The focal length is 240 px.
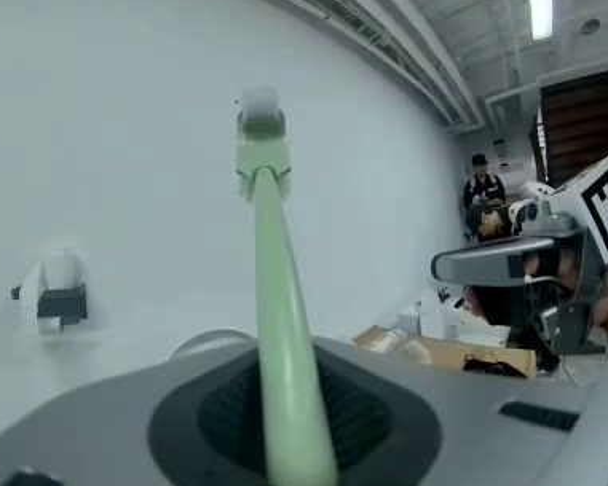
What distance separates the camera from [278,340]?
9.2 cm

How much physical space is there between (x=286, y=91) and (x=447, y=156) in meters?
2.46

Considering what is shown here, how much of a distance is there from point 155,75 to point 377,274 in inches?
52.80

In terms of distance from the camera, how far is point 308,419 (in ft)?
0.24

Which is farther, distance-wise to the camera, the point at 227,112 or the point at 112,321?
the point at 227,112

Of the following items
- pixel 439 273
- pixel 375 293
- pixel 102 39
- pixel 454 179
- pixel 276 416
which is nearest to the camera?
pixel 276 416

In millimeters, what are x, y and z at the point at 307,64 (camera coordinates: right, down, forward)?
(31, -900, 1029)

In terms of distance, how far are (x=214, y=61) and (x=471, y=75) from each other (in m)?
2.80

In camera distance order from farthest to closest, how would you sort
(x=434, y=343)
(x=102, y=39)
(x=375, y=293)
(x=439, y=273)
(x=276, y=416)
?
(x=375, y=293) → (x=434, y=343) → (x=102, y=39) → (x=439, y=273) → (x=276, y=416)

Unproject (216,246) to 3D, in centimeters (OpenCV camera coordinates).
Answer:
(-27.0, 1.2, 71.2)

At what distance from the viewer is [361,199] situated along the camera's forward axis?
48.96 inches

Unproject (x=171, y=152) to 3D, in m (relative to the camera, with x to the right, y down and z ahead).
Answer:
(-0.390, -0.267, 0.617)

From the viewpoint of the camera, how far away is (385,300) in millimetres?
1361

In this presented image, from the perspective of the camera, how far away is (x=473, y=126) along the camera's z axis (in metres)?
2.65

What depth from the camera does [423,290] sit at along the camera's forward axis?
5.804 ft

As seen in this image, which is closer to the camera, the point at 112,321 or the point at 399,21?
the point at 112,321

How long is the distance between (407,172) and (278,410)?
6.166 feet

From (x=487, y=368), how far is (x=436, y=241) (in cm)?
149.5

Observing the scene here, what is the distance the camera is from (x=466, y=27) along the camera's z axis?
4.476 feet

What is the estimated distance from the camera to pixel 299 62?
99.1 centimetres

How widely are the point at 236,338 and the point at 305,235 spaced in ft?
1.65

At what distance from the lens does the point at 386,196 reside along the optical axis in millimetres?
1431

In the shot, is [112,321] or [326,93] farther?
[326,93]
